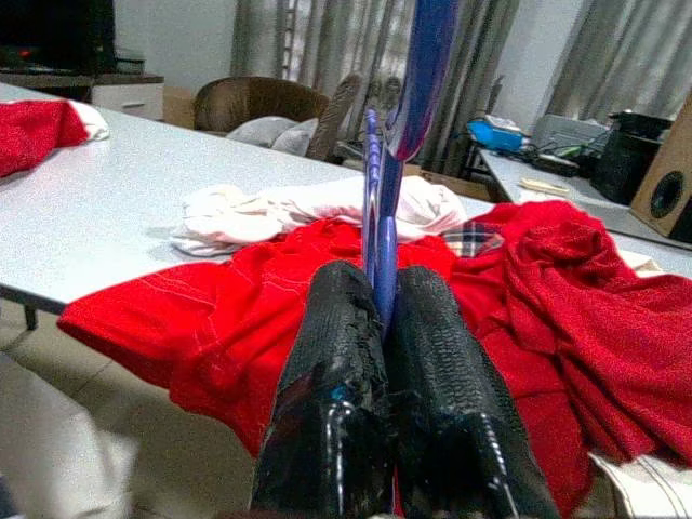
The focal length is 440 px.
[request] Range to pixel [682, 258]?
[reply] 87.4 centimeters
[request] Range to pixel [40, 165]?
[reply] 66.7 centimeters
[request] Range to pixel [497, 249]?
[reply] 44.3 centimeters
